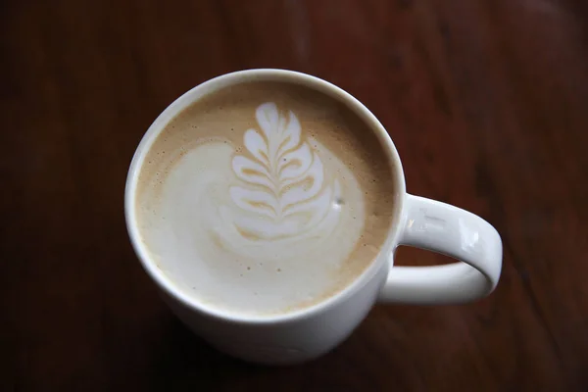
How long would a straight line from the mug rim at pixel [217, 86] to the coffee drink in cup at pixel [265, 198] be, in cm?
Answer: 4.3
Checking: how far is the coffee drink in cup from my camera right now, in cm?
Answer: 29.4
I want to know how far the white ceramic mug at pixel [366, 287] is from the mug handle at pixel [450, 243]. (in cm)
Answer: 2.9
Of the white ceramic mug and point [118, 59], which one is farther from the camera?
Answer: point [118, 59]
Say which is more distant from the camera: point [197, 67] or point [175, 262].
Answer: point [197, 67]
